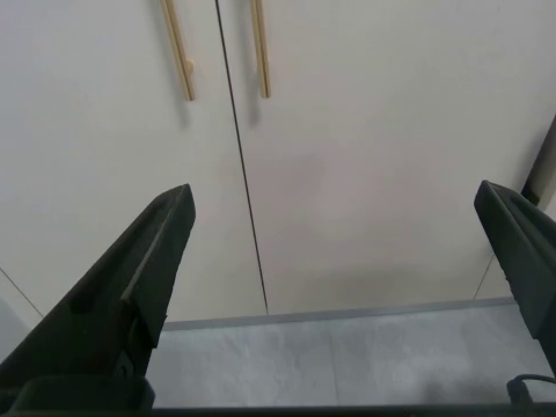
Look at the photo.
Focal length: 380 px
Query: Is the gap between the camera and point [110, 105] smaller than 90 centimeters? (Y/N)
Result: Y
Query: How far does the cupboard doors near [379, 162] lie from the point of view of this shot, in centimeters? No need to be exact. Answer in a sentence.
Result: The cupboard doors near [379, 162] lies at roughly 43 centimeters from the camera.
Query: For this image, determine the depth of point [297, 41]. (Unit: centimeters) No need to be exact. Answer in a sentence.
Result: The range from the camera to point [297, 41] is 34 centimeters.
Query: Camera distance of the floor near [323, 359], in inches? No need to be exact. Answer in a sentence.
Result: The distance from the camera to the floor near [323, 359] is 27 inches.
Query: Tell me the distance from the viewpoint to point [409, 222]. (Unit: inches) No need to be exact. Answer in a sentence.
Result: From the viewpoint of this photo, point [409, 222] is 19 inches away.
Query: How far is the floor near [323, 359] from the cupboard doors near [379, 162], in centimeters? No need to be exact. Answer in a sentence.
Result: A string stretched from the floor near [323, 359] to the cupboard doors near [379, 162] would measure 43 centimeters.
